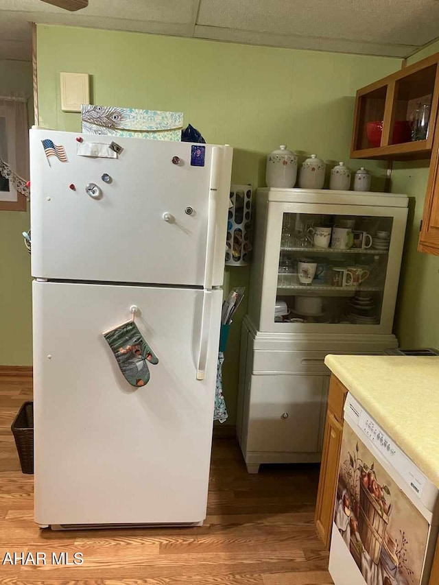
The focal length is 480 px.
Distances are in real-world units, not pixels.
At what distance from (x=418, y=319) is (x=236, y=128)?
135 centimetres

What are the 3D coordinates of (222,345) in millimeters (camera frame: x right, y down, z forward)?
(15, 257, 2326)

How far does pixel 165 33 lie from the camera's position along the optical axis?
236 centimetres

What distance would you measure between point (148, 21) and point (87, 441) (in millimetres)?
1873

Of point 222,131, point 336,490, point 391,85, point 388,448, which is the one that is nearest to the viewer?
point 388,448

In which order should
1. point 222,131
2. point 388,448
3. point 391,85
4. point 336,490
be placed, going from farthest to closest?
point 222,131 → point 391,85 → point 336,490 → point 388,448

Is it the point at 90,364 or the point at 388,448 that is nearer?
the point at 388,448

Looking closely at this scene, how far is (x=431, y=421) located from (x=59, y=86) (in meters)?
2.22

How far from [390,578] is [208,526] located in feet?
3.46

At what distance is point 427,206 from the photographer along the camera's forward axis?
173 centimetres

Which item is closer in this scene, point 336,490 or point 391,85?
point 336,490

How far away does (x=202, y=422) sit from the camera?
6.58ft

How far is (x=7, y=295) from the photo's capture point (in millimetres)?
3455

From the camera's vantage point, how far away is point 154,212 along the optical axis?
1.80 metres

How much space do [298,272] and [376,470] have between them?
1285mm

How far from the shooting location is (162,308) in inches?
73.9

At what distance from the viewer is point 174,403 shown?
1963mm

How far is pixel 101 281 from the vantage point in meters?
1.86

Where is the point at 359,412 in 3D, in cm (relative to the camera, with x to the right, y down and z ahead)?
(45, 39, 154)

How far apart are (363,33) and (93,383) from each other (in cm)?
195

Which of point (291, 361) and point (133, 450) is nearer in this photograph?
point (133, 450)

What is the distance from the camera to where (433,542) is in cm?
113

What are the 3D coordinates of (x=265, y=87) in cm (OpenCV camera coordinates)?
(24, -107, 250)
